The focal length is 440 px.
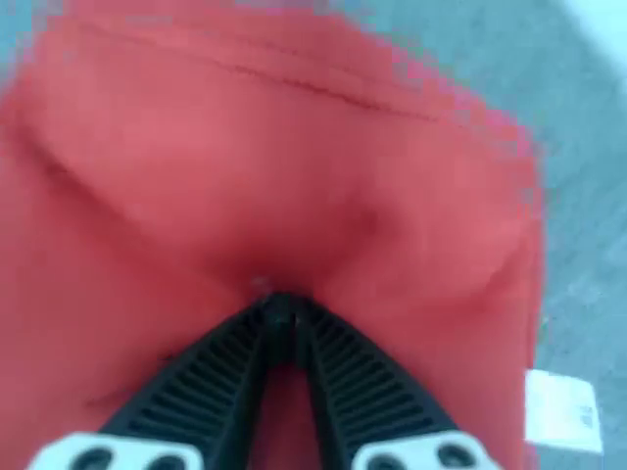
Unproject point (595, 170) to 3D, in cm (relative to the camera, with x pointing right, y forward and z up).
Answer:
(15.1, 24.6, 3.6)

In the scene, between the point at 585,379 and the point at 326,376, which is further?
the point at 585,379

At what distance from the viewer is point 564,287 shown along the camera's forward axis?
229mm

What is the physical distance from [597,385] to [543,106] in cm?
15.0

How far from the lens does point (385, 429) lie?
82mm

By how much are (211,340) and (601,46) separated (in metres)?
0.28

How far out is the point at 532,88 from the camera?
246mm

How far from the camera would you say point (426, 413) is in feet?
0.28

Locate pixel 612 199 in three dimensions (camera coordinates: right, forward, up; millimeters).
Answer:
(160, 245, 20)

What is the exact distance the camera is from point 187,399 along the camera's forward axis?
89mm

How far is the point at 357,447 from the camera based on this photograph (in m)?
0.08

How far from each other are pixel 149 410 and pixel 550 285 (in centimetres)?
20.6

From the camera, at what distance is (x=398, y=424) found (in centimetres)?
8.3

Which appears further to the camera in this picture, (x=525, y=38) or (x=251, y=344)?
(x=525, y=38)

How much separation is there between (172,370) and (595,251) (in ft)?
0.75

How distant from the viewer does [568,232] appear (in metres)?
0.23

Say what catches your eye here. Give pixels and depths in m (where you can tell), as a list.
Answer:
- white tag [560, 412]: 0.213 m
- red shirt [295, 166]

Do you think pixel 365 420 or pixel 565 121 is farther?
pixel 565 121
